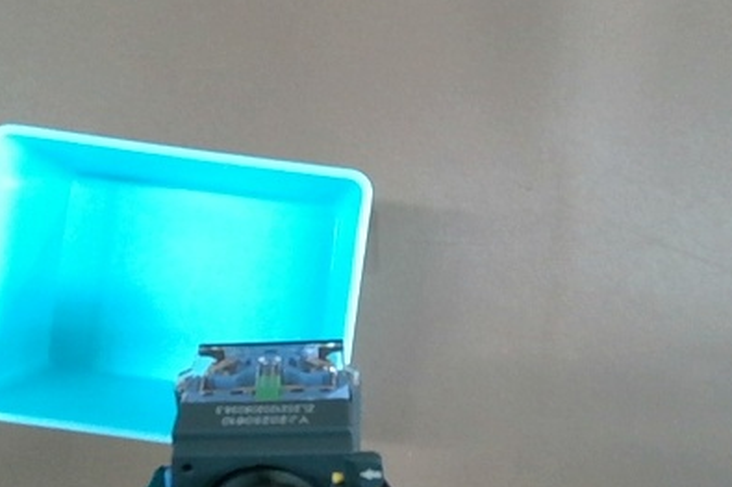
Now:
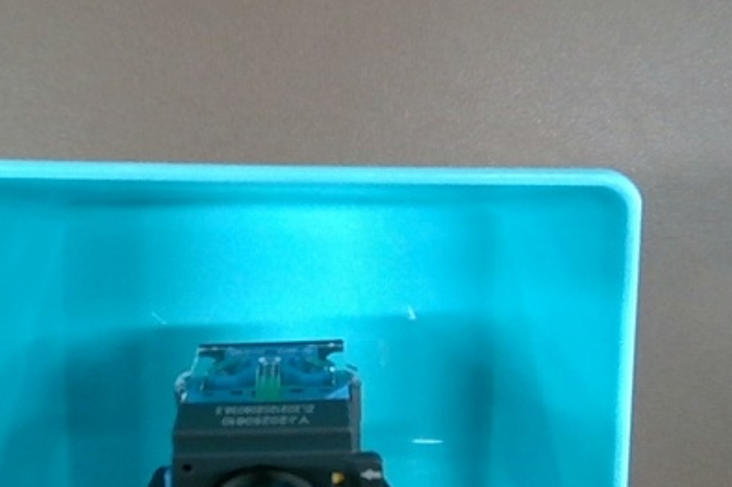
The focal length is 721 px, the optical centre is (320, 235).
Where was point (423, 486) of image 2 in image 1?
hidden
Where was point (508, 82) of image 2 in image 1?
[353, 137]
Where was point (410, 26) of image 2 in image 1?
[295, 98]
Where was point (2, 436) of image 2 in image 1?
[16, 303]
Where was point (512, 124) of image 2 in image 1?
[353, 163]
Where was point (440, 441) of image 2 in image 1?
hidden
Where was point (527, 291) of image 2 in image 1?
[340, 259]
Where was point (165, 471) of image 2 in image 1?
on the gripper
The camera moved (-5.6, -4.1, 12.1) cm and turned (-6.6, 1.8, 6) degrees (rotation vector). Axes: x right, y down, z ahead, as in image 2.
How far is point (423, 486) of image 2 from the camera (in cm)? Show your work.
Match in image 1: hidden, so can't triangulate
Estimated depth ≈ 21.4 cm
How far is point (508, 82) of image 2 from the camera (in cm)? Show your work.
Match in image 1: (353, 137)
Lens distortion: small
With the camera's turn undone = (353, 137) rotated by (6.6, -1.8, -6) degrees = (316, 49)
Disparity in x = 316 - 508 = -192 px
Pixels from centre = 316 - 320 = -4 px
Depth = (focal length * move right - pixels from centre * move ahead) / disparity = (721 * (-5.6) - (-4) * 12.1) / (-192) = (-4037.6 - (-48.4)) / (-192) = -3989.2 / (-192) = 20.8 cm
